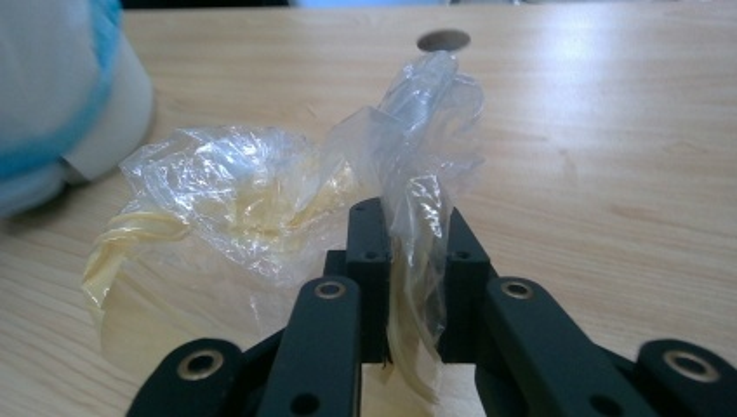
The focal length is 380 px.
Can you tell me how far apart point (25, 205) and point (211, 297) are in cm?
16.3

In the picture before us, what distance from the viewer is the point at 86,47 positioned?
24.6 centimetres

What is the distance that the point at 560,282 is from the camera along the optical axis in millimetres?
178

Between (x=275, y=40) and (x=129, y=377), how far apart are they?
36.0 centimetres

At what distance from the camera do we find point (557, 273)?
0.181 m

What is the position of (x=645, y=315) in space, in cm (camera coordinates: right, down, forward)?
(12.0, 4.7, 16.3)

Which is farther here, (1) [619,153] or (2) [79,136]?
(2) [79,136]

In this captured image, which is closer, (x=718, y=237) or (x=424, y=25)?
(x=718, y=237)

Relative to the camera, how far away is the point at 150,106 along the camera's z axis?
33.9cm

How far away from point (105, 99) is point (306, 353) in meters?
0.296

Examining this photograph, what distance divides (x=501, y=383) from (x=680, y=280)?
0.154 m

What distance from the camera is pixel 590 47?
0.310 meters

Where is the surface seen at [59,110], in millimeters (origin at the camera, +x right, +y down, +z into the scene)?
(-201, -64, 245)

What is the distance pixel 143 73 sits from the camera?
0.351 m

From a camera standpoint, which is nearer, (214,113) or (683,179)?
(683,179)

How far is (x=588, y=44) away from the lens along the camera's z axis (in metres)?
0.314

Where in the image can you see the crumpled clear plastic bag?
[251, 197]

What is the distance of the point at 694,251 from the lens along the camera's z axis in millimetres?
179
